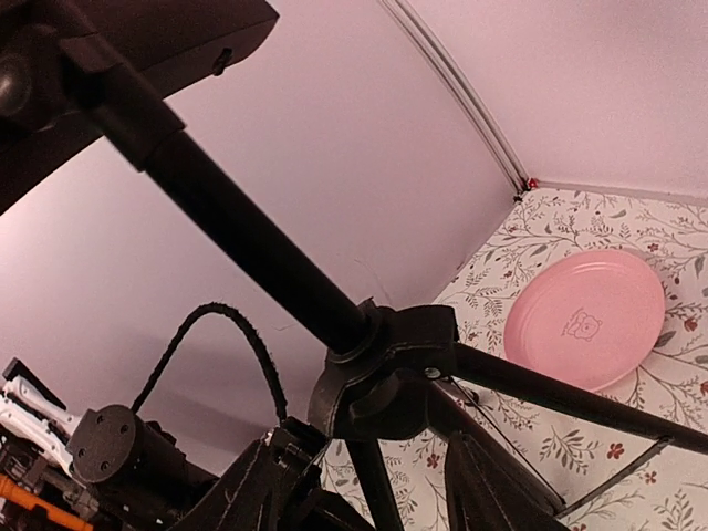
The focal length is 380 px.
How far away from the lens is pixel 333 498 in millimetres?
208

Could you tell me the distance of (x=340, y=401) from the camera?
4.93 inches

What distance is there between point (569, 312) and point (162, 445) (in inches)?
17.04

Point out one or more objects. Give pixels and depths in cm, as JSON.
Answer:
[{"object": "hub", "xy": [382, 371], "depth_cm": 12.5}]

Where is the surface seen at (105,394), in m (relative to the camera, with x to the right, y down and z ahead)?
(-0.444, 0.232, 0.540)

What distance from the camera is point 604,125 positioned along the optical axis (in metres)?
0.43

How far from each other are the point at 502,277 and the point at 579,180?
23.5 centimetres

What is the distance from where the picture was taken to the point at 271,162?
56.0 centimetres

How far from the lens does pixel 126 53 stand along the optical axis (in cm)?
13.9

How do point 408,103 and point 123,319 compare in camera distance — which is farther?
point 408,103

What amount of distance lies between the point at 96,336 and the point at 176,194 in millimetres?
581

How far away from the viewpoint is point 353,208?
620mm

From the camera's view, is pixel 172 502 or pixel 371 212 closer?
pixel 172 502

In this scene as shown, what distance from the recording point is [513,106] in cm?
56.5

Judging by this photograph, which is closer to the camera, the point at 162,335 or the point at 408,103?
the point at 162,335

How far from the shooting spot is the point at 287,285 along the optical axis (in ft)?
0.40

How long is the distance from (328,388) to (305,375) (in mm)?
554

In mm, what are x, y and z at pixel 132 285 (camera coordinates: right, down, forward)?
(-354, 36, 526)
